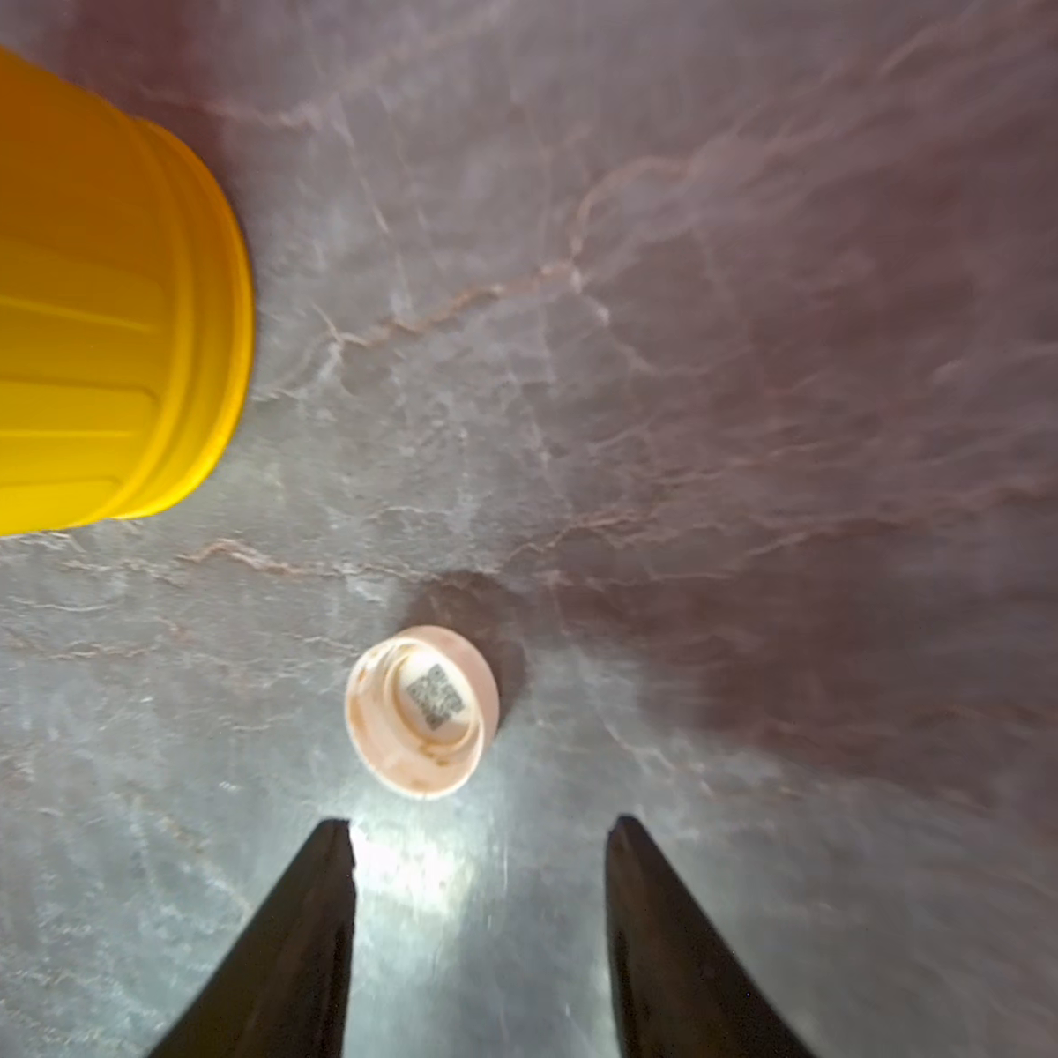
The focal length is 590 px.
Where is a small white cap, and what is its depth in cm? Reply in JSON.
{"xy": [420, 685], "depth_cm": 13.6}
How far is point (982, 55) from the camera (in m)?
0.090
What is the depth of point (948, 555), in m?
0.097
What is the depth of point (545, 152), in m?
0.115
